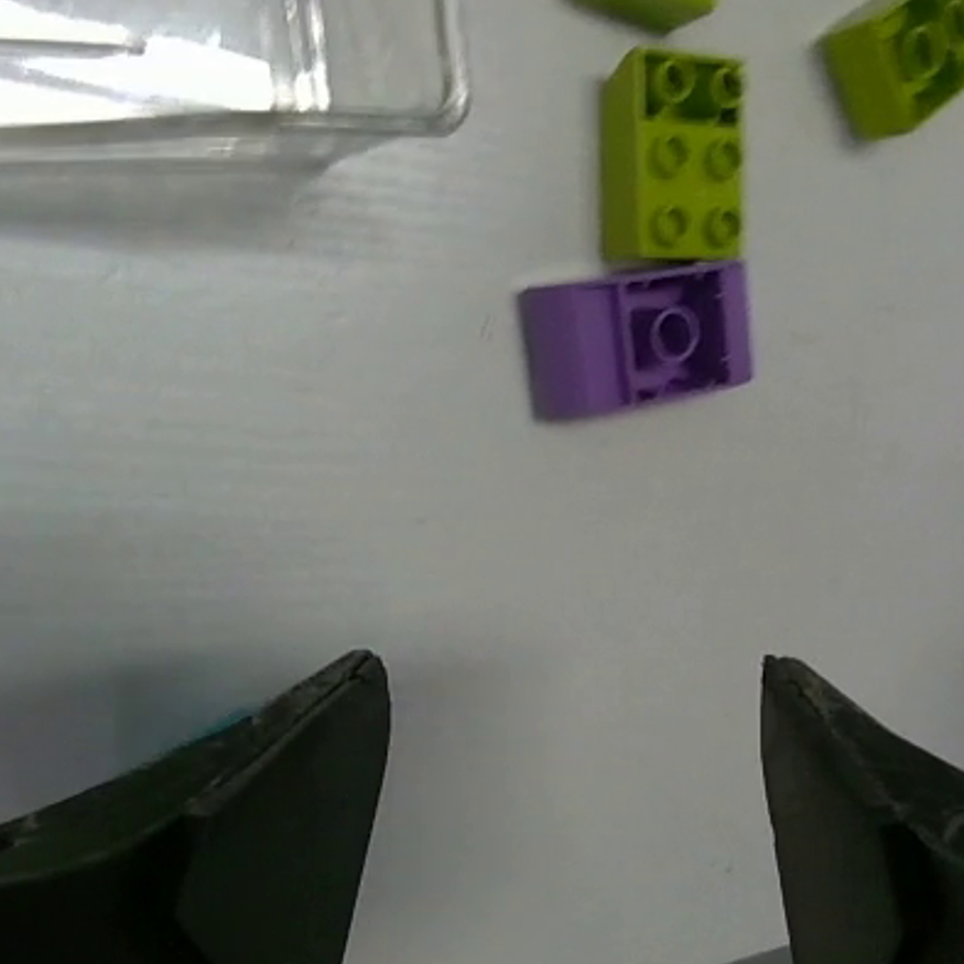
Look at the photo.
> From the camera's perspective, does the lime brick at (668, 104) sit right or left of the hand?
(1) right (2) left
1
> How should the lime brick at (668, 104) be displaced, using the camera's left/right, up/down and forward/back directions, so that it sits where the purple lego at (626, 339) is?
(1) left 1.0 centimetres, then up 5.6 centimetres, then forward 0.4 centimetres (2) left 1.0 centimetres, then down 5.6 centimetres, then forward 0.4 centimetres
2
